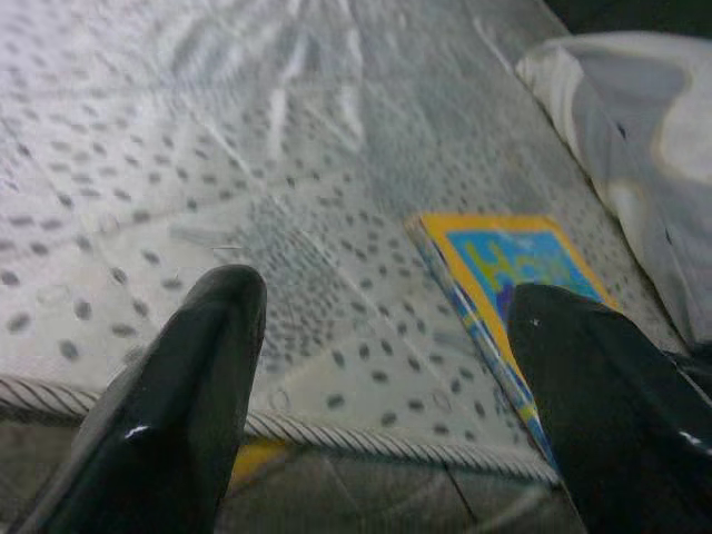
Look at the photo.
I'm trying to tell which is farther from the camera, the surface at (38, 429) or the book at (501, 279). the book at (501, 279)
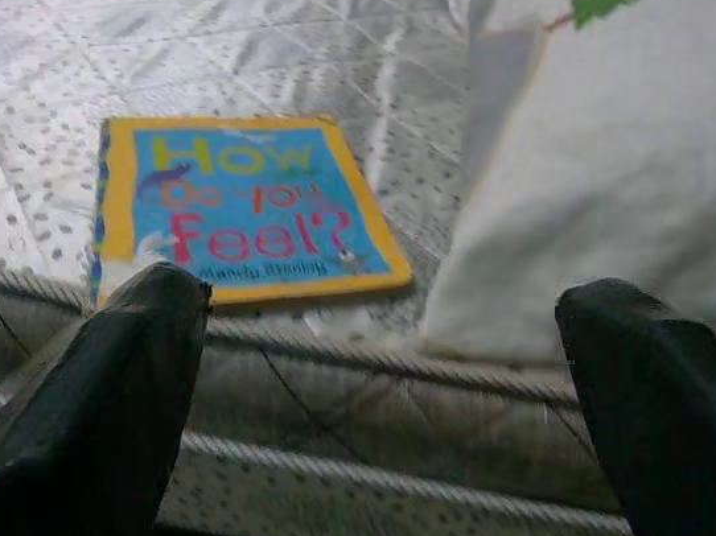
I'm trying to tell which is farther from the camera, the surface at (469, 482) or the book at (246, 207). the book at (246, 207)
